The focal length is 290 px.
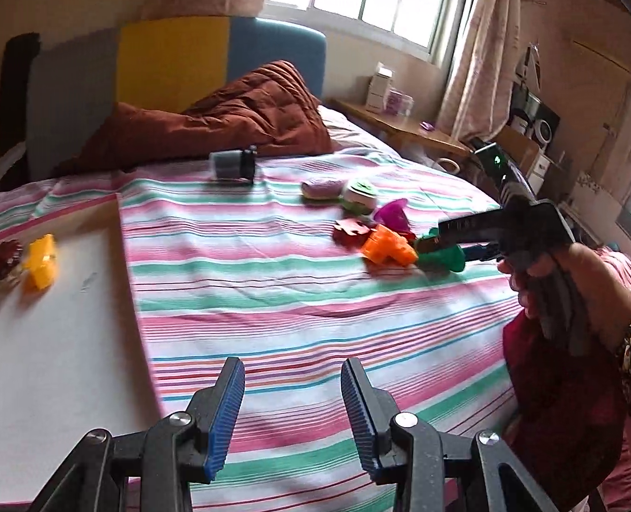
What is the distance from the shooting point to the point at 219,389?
0.286 feet

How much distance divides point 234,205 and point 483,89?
1.754 m

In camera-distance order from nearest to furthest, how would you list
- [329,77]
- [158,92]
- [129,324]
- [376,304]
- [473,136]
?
1. [129,324]
2. [376,304]
3. [158,92]
4. [329,77]
5. [473,136]

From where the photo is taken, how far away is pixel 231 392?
0.298ft

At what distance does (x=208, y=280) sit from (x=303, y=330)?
0.304ft

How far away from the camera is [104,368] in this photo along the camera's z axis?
14.8cm

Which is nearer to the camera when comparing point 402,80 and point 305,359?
point 305,359

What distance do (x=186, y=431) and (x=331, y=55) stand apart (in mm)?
1511

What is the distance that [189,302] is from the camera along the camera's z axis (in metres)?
0.216

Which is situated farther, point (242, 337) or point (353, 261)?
point (353, 261)

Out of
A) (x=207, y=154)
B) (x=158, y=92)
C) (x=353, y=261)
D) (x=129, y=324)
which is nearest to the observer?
(x=129, y=324)

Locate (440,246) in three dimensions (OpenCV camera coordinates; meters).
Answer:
(0.136, -0.012, 0.294)

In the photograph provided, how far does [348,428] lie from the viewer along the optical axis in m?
0.163

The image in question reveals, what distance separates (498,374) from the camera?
0.228m

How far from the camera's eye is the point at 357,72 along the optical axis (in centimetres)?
126.1

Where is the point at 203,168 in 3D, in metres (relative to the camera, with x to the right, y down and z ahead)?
(-0.173, -0.144, 0.421)

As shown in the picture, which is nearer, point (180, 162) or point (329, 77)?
point (180, 162)

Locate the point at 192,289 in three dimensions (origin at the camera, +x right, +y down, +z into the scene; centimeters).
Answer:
(-10.3, 2.7, 22.7)

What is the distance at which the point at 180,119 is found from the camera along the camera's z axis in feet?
1.294

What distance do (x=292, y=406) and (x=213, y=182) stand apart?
13.03 inches

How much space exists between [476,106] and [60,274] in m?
1.947

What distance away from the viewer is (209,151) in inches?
17.06

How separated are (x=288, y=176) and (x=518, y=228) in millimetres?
341
